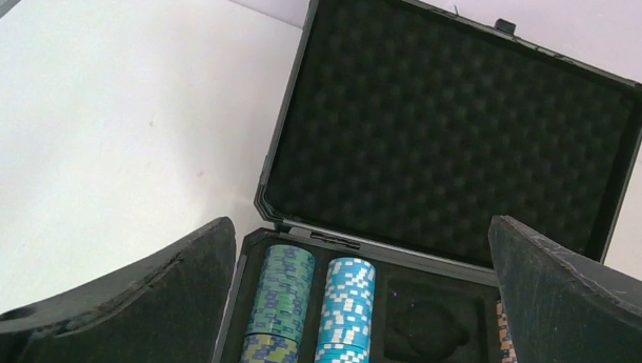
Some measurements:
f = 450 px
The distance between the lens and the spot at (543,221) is 42 cm.
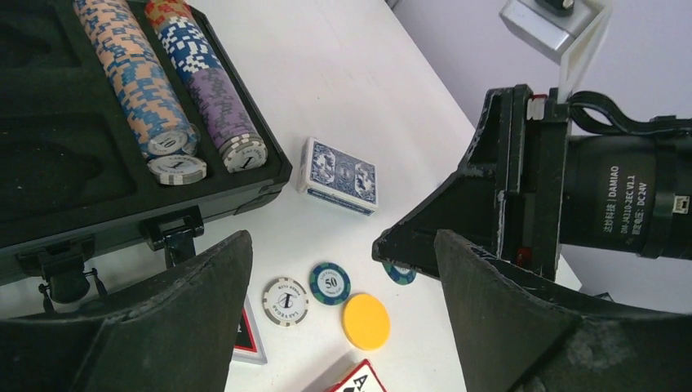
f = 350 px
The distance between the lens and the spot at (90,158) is 23 cm.
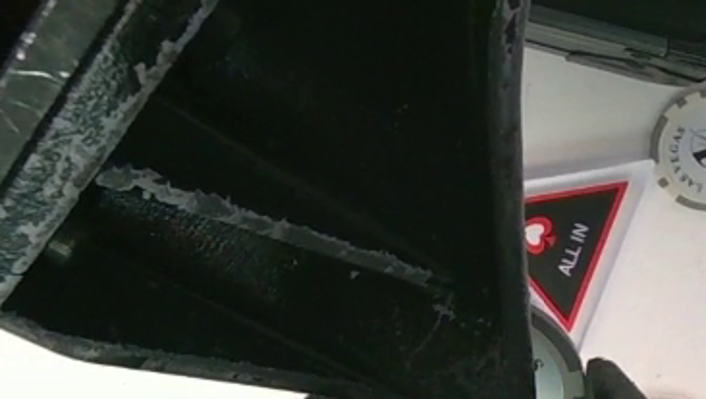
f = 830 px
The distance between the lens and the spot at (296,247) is 10 cm.
